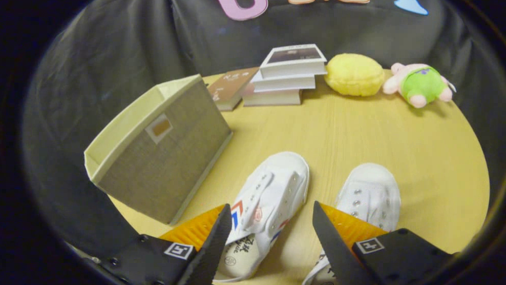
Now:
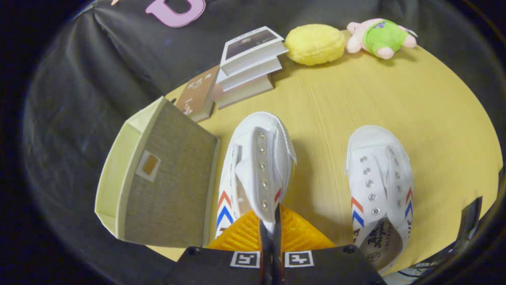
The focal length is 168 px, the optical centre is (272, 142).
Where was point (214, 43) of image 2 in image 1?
[262, 46]
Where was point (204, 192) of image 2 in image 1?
[198, 174]
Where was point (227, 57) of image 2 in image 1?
[269, 61]
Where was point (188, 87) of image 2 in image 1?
[224, 78]
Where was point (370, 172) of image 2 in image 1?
[359, 205]
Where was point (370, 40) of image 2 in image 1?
[408, 84]
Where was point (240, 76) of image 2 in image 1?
[274, 83]
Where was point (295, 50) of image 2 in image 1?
[333, 75]
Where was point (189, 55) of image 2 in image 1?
[237, 49]
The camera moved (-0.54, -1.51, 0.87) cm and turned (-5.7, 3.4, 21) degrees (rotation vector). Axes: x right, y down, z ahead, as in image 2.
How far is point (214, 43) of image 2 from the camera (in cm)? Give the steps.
Match in image 1: (262, 46)
Lens distortion: too large to triangulate
Estimated depth ~ 63.6 cm
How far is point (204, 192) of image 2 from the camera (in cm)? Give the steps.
Match in image 1: (198, 174)
Lens distortion: too large to triangulate
Estimated depth ~ 29.3 cm
